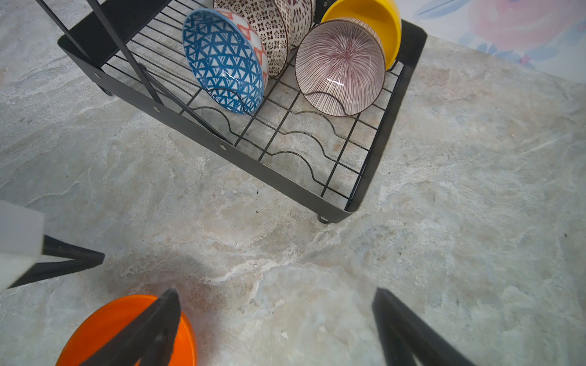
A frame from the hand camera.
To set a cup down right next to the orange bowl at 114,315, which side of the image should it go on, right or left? Left
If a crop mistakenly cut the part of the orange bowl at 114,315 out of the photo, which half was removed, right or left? Left
